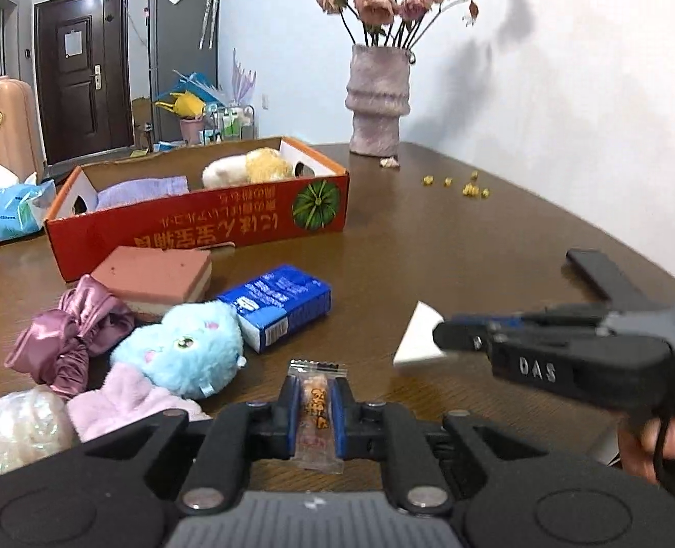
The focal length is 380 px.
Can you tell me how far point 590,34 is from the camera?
1.524ft

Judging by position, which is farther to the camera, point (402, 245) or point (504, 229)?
point (504, 229)

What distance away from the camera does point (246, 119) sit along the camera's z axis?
6.777 feet

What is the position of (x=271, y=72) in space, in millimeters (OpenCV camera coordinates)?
(-329, -1052, 1776)

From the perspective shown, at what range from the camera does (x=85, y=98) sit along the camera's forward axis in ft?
11.454

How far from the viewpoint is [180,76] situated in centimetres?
256.9

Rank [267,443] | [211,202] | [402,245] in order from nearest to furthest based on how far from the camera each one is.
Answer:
[267,443] → [211,202] → [402,245]

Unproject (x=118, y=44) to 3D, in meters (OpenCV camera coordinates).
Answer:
(-2.531, -2.772, 3.378)

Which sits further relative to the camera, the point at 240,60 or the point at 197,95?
the point at 197,95

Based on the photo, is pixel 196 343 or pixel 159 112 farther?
pixel 159 112

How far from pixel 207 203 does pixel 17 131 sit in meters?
0.421

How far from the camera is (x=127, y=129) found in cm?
397.0

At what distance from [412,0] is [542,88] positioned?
294 millimetres

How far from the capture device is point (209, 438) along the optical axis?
0.253 feet

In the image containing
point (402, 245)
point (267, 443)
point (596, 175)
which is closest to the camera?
point (267, 443)

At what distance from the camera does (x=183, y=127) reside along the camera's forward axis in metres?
2.625

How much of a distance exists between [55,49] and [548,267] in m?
5.095

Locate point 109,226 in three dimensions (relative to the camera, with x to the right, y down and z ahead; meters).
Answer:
(-0.220, -0.049, 0.324)

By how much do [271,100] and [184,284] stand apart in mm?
1827

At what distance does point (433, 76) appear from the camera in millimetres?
853

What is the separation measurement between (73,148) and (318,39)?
3.989 metres

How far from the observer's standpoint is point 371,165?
71.9cm

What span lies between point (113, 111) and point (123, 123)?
0.221 metres
